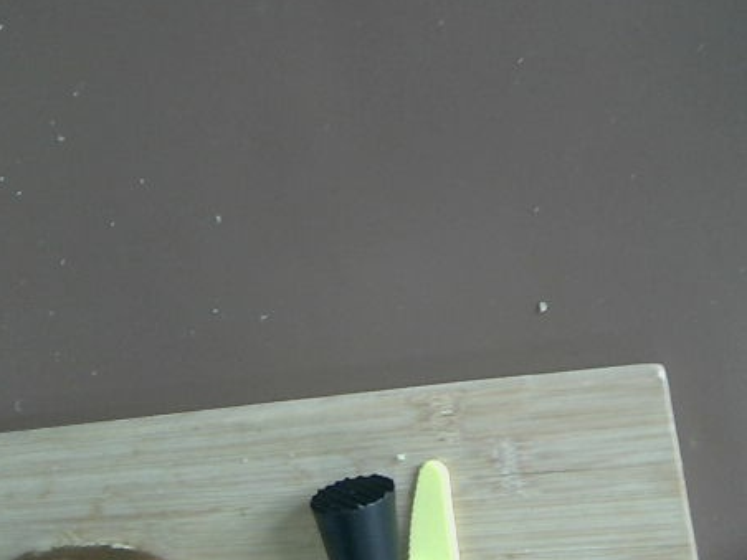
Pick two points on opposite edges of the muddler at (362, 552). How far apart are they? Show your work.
Physical size: about 2.6 cm
Edges: (328, 556), (400, 548)
Size in the image = sqrt((400 - 328)^2 + (556 - 548)^2) = 72 px
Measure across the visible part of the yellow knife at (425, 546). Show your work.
Physical size: about 1.9 cm
Edges: (408, 549), (457, 542)
Size in the image = sqrt((457 - 408)^2 + (549 - 542)^2) = 49 px
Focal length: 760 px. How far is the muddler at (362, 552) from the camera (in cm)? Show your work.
Distance from the camera = focal length * physical size / size in the image = 760 * 2.6 / 72 = 27.4 cm
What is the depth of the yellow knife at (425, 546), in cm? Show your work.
Distance from the camera = focal length * physical size / size in the image = 760 * 1.9 / 49 = 29.5 cm
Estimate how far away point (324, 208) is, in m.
0.313
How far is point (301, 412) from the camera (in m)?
0.302
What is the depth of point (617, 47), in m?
0.283
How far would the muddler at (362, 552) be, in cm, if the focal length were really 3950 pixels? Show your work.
Distance from the camera = focal length * physical size / size in the image = 3950 * 2.6 / 72 = 142.6 cm
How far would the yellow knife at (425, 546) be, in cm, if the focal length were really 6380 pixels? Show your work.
Distance from the camera = focal length * physical size / size in the image = 6380 * 1.9 / 49 = 247.4 cm
